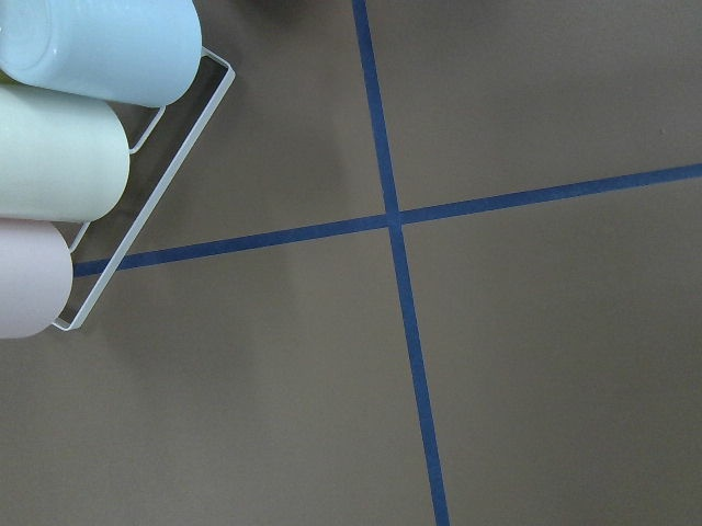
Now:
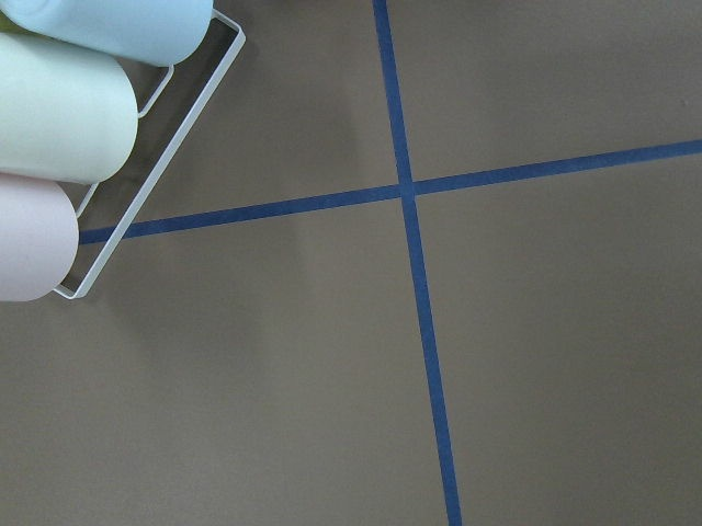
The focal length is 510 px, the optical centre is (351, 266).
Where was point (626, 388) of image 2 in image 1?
[612, 410]
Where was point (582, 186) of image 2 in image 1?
[565, 214]
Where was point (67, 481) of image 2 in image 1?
[63, 510]
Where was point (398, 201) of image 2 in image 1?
[385, 230]
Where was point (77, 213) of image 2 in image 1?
[71, 248]
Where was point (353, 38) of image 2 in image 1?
[340, 74]
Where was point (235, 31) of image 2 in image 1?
[225, 68]
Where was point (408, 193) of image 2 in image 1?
[395, 222]
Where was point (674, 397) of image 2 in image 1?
[659, 418]
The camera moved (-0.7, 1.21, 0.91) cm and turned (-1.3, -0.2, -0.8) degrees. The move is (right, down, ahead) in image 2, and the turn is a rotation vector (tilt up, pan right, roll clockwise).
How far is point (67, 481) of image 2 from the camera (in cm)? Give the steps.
Match in image 1: (63, 510)
Lens distortion: small
Without the rotation = (63, 510) rotated by (1.3, 0.2, 0.8) degrees = (65, 492)
Shift in y = 492 − 481 = 11 px
Pixels from centre = 492 − 266 = 226 px
Depth = (focal length × move down − pixels from centre × move ahead) / shift = (510 × 1.21 − 226 × 0.91) / 11 = (617.1 − 205.66) / 11 = 411.44 / 11 = 37.4 cm
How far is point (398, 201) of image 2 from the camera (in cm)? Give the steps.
Match in image 1: (385, 230)
Lens distortion: small
Without the rotation = (385, 230) rotated by (1.3, 0.2, 0.8) degrees = (387, 219)
Shift in y = 219 − 201 = 18 px
Pixels from centre = 219 − 266 = -47 px
Depth = (focal length × move down − pixels from centre × move ahead) / shift = (510 × 1.21 − (-47) × 0.91) / 18 = (617.1 − (-42.77)) / 18 = 659.87 / 18 = 36.7 cm
